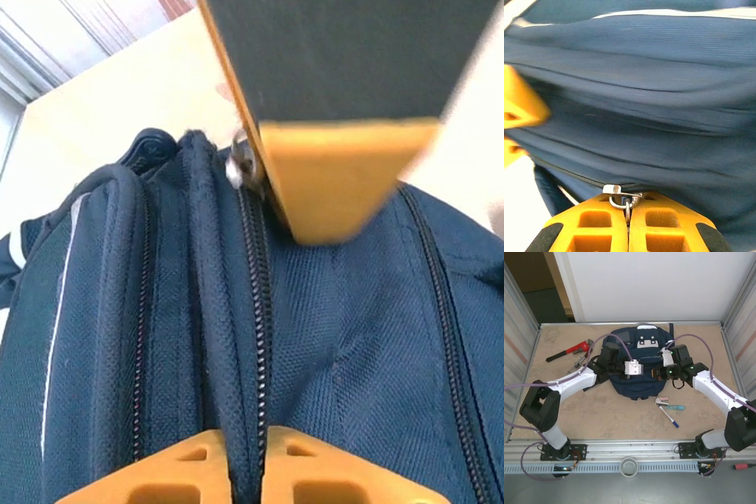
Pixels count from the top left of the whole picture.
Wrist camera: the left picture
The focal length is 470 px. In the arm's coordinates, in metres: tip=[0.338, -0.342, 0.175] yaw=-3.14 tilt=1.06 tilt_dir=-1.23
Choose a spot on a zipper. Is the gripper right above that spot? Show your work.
Zipper: pixel (254, 295)
Spot straight below the gripper: (421, 503)
Error right in the picture ≈ 0.007 m (as if seen from straight overhead; perspective puts the point's pixel left of the landing spot)
Error up in the picture ≈ 0.031 m
Picture right, in the arm's axes = (cos(yaw), sin(yaw)) = (cos(-3.14), sin(-3.14)) = (-1.000, -0.002)
Picture up, in the arm's axes = (-sin(yaw), cos(yaw)) = (0.002, -1.000)
Move = error right × picture right + error up × picture up = 0.007 × (-1.000, -0.002) + 0.031 × (0.002, -1.000) = (-0.007, -0.031) m
Goal = tip + move = (0.338, -0.342) + (-0.007, -0.031) = (0.331, -0.373) m
Distance to move = √((-0.007)² + (-0.031)²) = 0.032 m
Lined up (within 0.02 m)? 0.032 ≥ 0.02, so no
